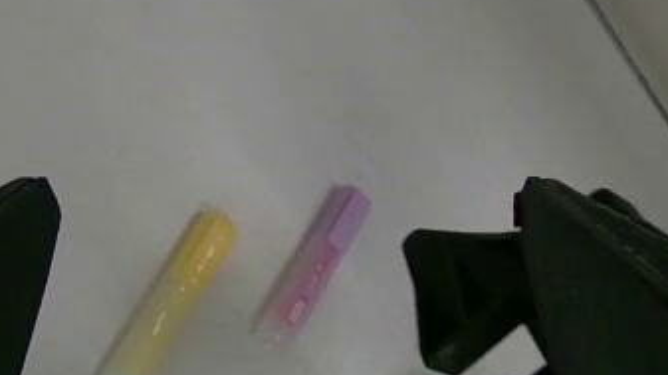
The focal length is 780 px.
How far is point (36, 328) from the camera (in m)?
0.380
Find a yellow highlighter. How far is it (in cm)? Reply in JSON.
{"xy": [137, 356], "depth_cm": 39.6}
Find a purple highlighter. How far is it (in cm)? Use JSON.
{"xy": [300, 286], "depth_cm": 45.3}
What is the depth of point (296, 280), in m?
0.456
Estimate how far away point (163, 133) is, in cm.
44.3
